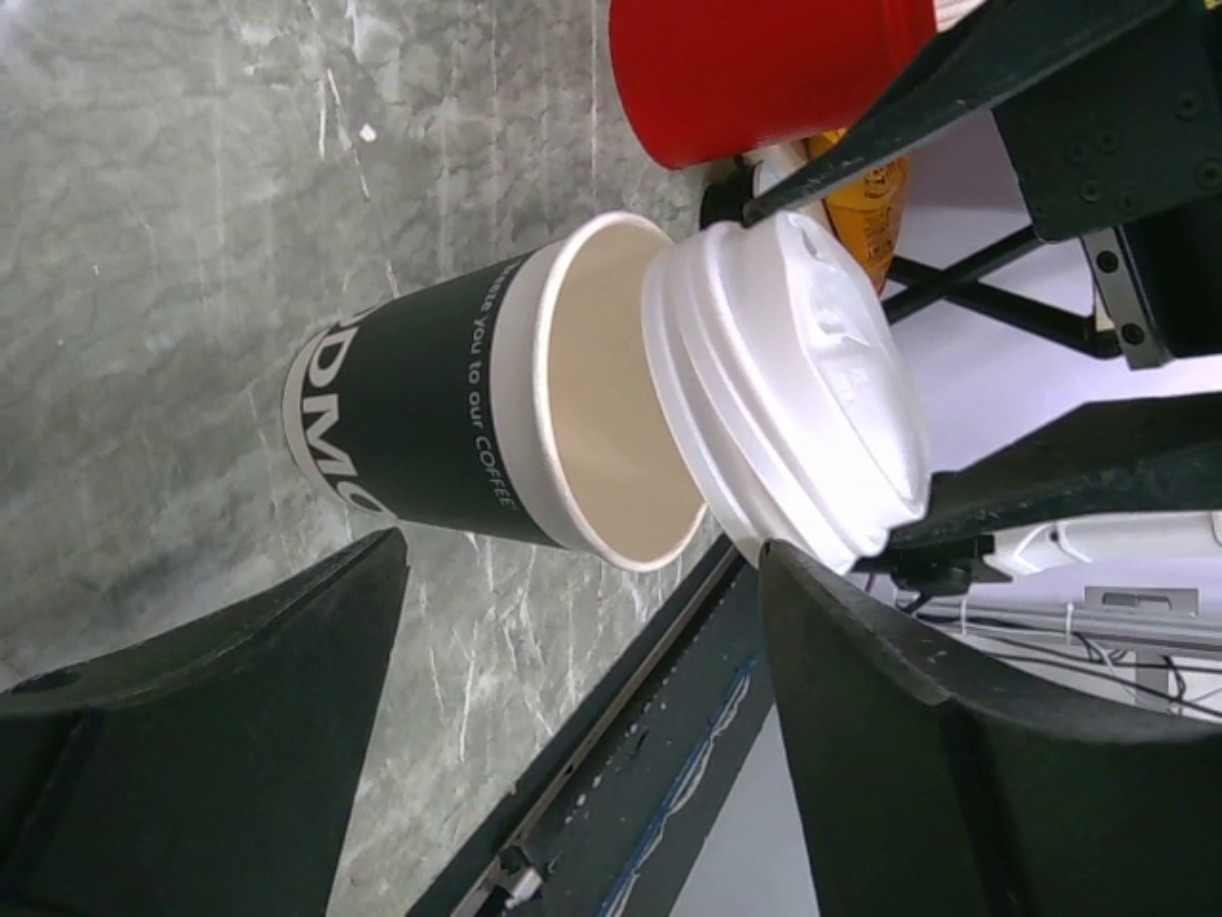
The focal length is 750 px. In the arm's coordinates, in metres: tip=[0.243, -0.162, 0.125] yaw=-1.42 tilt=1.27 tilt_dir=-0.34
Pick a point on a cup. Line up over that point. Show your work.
Cup: at (485, 402)
Where the gripper would land: (247, 546)
Offset right in the picture ≈ -0.003 m
Offset up in the picture ≈ 0.032 m
Picture right, in the arm's axes = (cos(yaw), sin(yaw)) = (cos(-1.42), sin(-1.42)) = (0.150, -0.989)
Picture up, in the arm's axes = (-sin(yaw), cos(yaw)) = (0.989, 0.150)
Move = offset right · picture right + offset up · picture up = -0.003 · (0.150, -0.989) + 0.032 · (0.989, 0.150) = (0.031, 0.008) m
Goal = tip + move = (0.243, -0.162) + (0.031, 0.008) = (0.274, -0.154) m
Distance to move = √(0.031² + 0.008²) = 0.032 m
Lined up already (within 0.02 m)? 0.032 ≥ 0.02, so no
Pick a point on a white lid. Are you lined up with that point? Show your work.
White lid: at (791, 409)
Where the gripper would land: (247, 546)
Offset right in the picture ≈ 0.011 m
Offset up in the picture ≈ 0.027 m
Picture right, in the arm's axes = (cos(yaw), sin(yaw)) = (cos(-1.42), sin(-1.42)) = (0.150, -0.989)
Picture up, in the arm's axes = (-sin(yaw), cos(yaw)) = (0.989, 0.150)
Move = offset right · picture right + offset up · picture up = 0.011 · (0.150, -0.989) + 0.027 · (0.989, 0.150) = (0.028, -0.007) m
Goal = tip + move = (0.243, -0.162) + (0.028, -0.007) = (0.271, -0.169) m
Distance to move = √(0.028² + (-0.007)²) = 0.029 m
Lined up (within 0.02 m)? 0.029 ≥ 0.02, so no
